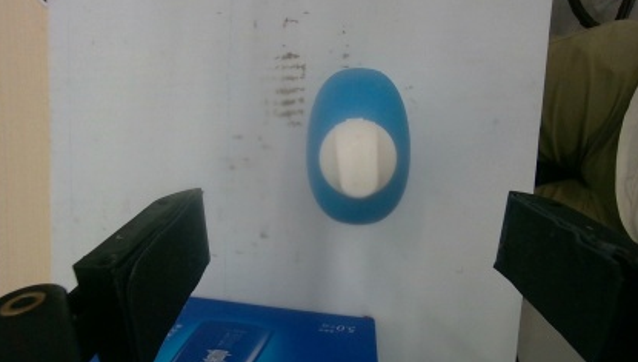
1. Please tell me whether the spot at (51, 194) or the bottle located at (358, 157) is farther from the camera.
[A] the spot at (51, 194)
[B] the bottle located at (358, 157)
[A] the spot at (51, 194)
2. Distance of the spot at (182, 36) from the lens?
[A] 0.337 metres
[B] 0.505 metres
[A] 0.337 metres
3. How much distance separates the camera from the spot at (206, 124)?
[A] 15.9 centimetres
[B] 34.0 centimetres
[B] 34.0 centimetres
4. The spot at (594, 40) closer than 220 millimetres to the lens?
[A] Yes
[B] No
[B] No
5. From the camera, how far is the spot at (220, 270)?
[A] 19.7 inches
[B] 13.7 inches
[B] 13.7 inches
